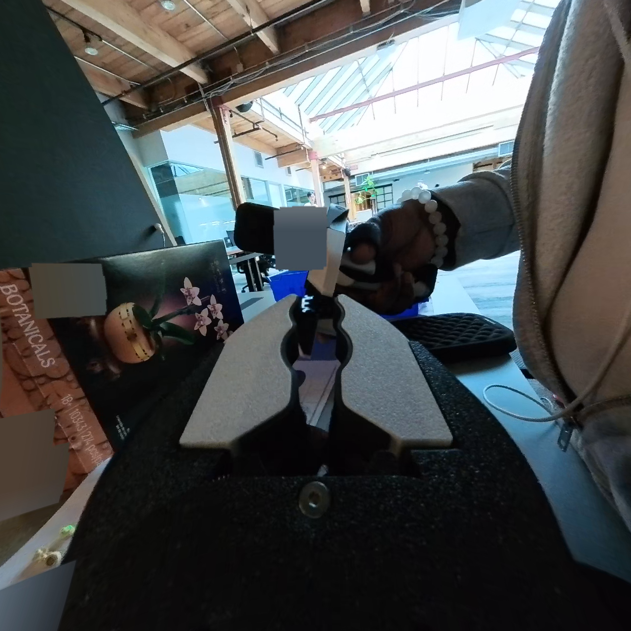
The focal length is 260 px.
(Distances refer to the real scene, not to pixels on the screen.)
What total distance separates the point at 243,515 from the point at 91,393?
0.27m

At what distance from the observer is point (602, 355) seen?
0.429 feet

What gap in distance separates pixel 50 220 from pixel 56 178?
2.39 inches

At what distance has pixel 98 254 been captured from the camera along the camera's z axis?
353 mm

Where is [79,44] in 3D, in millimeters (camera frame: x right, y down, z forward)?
(-2742, -3142, 3074)

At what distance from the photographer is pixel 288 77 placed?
360.9 centimetres

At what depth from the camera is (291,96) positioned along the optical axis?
4876 mm

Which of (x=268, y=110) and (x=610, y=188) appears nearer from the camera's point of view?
(x=610, y=188)

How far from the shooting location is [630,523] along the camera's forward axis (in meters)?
0.13

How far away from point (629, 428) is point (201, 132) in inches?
241.89

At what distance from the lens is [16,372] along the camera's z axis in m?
0.20

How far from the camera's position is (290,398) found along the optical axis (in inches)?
2.92

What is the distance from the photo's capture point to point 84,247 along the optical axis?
0.34 metres

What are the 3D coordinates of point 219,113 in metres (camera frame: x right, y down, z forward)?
(-1.451, -3.058, 4.009)

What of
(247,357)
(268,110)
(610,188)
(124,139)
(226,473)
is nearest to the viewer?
(226,473)

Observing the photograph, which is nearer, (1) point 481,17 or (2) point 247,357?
(2) point 247,357

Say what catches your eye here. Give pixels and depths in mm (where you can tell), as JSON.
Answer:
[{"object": "white bead bracelet", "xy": [437, 232]}, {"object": "grey table", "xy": [483, 368], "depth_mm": 306}]

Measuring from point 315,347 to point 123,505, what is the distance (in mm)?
381
